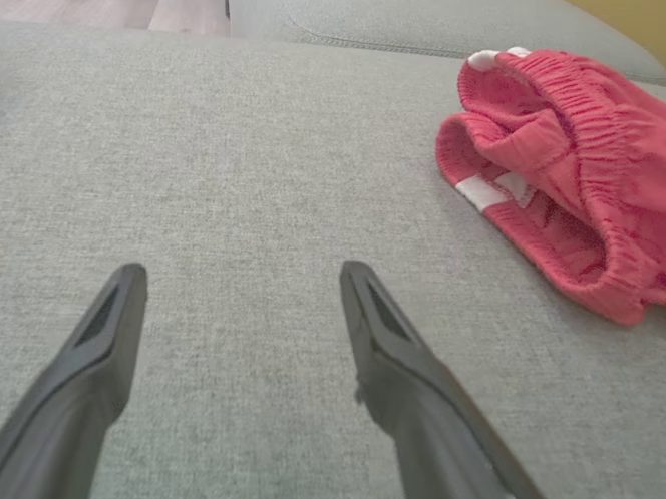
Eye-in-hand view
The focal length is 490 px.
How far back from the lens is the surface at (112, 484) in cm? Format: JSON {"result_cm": 11.8}
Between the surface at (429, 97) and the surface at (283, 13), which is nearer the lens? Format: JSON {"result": "surface at (429, 97)"}
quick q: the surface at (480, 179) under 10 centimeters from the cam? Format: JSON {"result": false}
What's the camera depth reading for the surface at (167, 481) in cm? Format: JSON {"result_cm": 12.2}
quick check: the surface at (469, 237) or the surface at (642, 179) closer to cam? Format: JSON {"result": "surface at (642, 179)"}
